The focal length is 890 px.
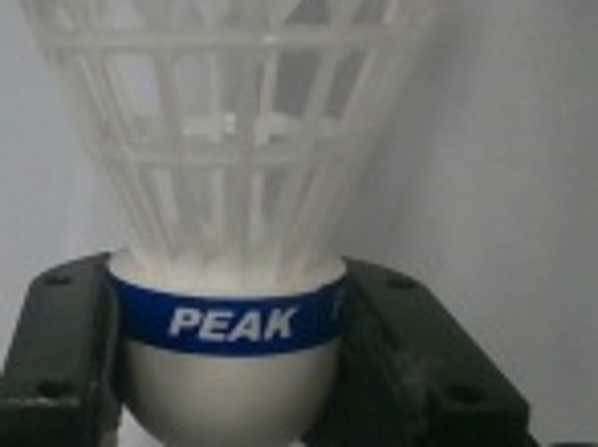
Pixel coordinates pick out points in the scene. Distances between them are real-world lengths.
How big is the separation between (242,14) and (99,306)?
3.3 cm

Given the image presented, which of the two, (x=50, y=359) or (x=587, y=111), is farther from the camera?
(x=587, y=111)

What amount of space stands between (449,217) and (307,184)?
0.336 feet

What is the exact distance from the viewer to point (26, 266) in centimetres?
15.9

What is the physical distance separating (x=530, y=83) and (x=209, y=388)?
12.3 cm

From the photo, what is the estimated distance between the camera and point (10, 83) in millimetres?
164

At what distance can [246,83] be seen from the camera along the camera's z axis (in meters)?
0.073

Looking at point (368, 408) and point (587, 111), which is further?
point (587, 111)

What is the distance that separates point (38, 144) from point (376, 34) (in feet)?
0.340

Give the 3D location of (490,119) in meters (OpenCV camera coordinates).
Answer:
(0.036, -0.020, 0.184)

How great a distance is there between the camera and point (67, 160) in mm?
164

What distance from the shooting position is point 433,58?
184 millimetres

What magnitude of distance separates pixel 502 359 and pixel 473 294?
1.3 centimetres

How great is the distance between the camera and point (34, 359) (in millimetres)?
75

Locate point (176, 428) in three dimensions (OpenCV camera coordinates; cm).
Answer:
(-1.3, 2.1, 8.9)

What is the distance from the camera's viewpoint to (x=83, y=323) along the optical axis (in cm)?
8.1

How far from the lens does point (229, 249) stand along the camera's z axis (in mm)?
82

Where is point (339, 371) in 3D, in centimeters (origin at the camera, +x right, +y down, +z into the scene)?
(0.4, 1.5, 9.3)

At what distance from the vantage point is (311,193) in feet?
0.266

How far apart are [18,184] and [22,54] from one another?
0.026m
